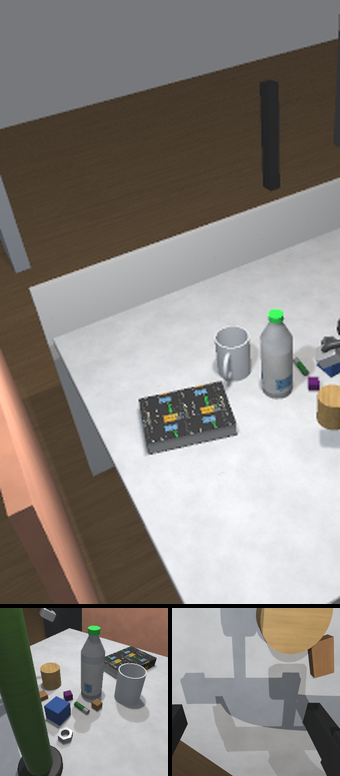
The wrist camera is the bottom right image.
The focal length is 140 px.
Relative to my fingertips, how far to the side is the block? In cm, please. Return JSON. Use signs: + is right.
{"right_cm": 10.3}
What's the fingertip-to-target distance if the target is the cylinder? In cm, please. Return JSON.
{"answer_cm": 8.7}
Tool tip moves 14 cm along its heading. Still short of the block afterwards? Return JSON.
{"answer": false}
